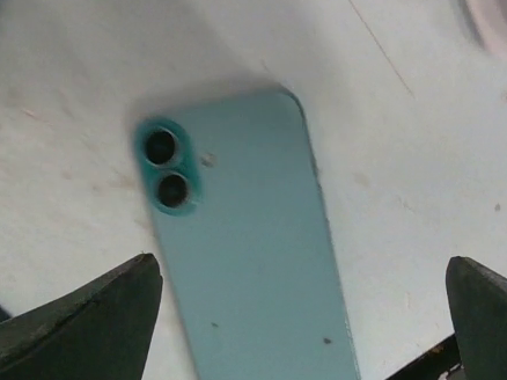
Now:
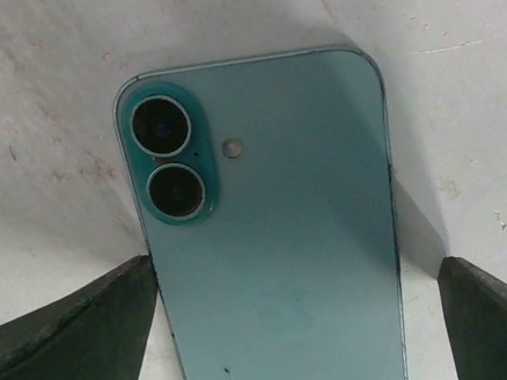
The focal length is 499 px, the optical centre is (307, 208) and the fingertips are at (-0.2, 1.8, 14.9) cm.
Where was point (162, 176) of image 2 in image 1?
[164, 182]
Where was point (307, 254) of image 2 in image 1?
[266, 231]
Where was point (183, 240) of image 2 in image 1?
[178, 225]
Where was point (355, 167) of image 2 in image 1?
[292, 168]
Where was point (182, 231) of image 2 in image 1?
[177, 218]
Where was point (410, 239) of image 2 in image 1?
[339, 218]
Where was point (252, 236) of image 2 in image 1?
[226, 220]
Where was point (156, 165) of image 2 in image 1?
[159, 173]
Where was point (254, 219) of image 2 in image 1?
[226, 207]
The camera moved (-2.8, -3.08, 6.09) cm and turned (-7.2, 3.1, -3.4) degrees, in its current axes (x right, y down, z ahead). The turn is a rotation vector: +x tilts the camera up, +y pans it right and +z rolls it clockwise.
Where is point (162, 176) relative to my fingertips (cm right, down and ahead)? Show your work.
In image 1: (164, 182)
Lens distortion: small
With the camera's turn undone = (164, 182) rotated by (7.2, -3.1, 3.4) degrees = (136, 108)
Shift in y = 108 - 176 = -68 px
Pixels from centre = 108 - 208 = -100 px
Depth = (focal length * move down - pixels from centre * move ahead) / shift = (499 * (-3.08) - (-100) * 6.09) / (-68) = (-1536.92 - (-609)) / (-68) = -927.92 / (-68) = 13.6 cm
Right of the camera = (x - centre x) * depth / focal length = (162 - 307) * 13.6 / 499 = -4.0 cm
Down from the camera = (y - centre y) * depth / focal length = (176 - 208) * 13.6 / 499 = -0.9 cm
Offset = (right, down, depth) - fingertips = (-4.0, -0.9, 13.6) - (-0.2, 1.8, 14.9) = (-3.8, -2.7, -1.3) cm
Between the fingers? no
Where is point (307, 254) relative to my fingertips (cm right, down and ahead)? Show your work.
In image 1: (266, 231)
Lens distortion: small
With the camera's turn undone = (266, 231) rotated by (7.2, -3.1, 3.4) degrees = (239, 165)
Shift in y = 165 - 254 = -89 px
Pixels from centre = 165 - 208 = -43 px
Depth = (focal length * move down - pixels from centre * move ahead) / shift = (499 * (-3.08) - (-43) * 6.09) / (-89) = (-1536.92 - (-261.87)) / (-89) = -1275.05 / (-89) = 14.3 cm
Right of the camera = (x - centre x) * depth / focal length = (307 - 307) * 14.3 / 499 = 0.0 cm
Down from the camera = (y - centre y) * depth / focal length = (254 - 208) * 14.3 / 499 = 1.3 cm
Offset = (right, down, depth) - fingertips = (0.0, 1.3, 14.3) - (-0.2, 1.8, 14.9) = (0.2, -0.5, -0.6) cm
Between the fingers? yes
